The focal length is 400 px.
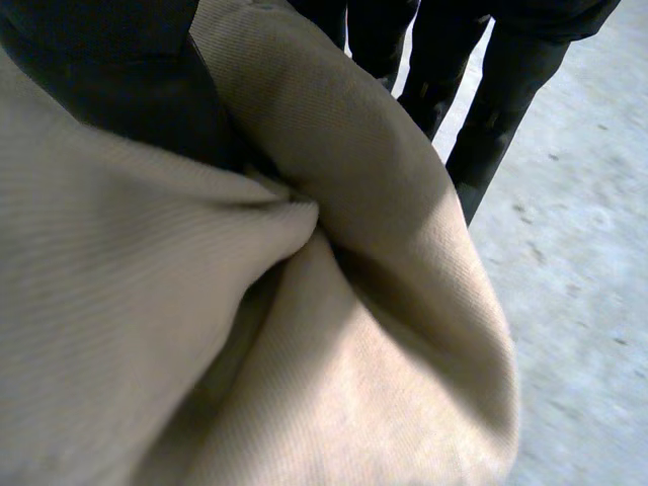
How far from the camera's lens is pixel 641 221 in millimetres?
671

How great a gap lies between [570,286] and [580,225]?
109 mm

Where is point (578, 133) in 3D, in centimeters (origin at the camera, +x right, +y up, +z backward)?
(46.1, 19.1, -70.6)

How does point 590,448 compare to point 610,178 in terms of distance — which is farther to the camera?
point 610,178

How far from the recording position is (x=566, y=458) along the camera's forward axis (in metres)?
0.535

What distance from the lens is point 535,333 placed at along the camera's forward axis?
58.1 cm

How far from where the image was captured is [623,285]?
629 mm

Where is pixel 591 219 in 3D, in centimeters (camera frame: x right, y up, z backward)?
(45.0, 3.4, -65.6)

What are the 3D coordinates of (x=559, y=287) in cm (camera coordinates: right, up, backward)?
(36.7, -7.3, -60.9)

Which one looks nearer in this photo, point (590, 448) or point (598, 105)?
point (590, 448)

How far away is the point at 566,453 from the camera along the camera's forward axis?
1.762 ft

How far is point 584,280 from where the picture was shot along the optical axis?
0.619 m

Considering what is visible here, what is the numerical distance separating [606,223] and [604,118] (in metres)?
0.211

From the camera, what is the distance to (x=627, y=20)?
2.674 ft

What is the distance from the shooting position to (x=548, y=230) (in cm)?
63.6

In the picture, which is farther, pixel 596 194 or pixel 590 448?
pixel 596 194

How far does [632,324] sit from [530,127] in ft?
1.172

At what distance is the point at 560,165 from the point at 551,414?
1.320ft

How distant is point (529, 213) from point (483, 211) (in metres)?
0.079

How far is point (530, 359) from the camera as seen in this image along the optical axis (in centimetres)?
56.8

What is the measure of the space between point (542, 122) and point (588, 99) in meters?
0.122
